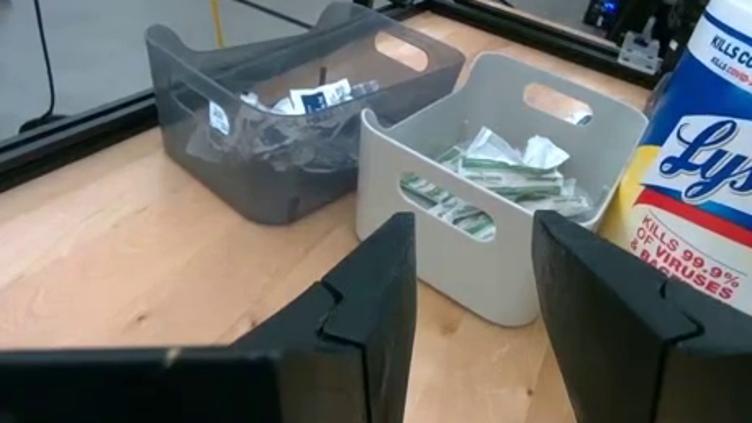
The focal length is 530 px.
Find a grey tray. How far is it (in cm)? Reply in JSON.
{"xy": [279, 115], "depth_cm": 27.7}
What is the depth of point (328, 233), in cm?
32.0
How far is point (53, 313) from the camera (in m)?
0.234
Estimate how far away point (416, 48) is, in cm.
44.2
